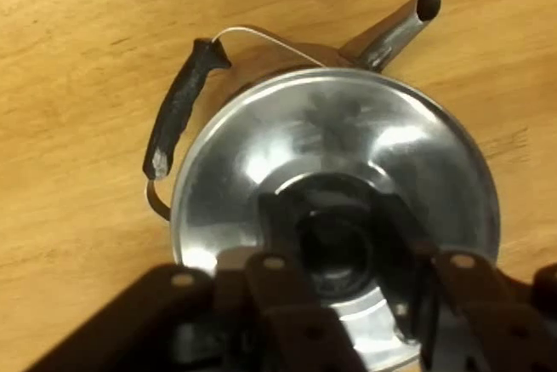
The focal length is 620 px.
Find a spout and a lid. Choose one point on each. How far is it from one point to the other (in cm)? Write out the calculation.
Spout: pixel (374, 48), depth ≈ 29.9 cm
Lid: pixel (325, 120), depth ≈ 17.7 cm
Offset in the image plane ≈ 6.2 cm
Depth offset = 29.9 - 17.7 = 12.2 cm
Total distance = sqrt(offset in the image plane^2 + depth offset^2) = sqrt(6.2^2 + 12.2^2) = 13.7 cm
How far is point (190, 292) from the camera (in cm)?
11.5
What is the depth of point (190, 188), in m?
0.18
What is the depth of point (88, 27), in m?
0.35
